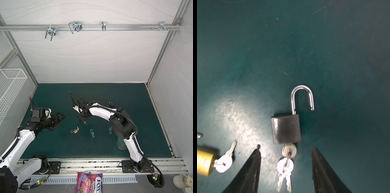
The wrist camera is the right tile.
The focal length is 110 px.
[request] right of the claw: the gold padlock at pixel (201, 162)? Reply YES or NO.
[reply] NO
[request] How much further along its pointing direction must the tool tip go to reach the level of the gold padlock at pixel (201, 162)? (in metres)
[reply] 0.020 m
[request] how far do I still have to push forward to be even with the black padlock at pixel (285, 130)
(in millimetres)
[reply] 29 mm
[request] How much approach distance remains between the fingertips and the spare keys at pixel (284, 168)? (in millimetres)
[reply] 17 mm
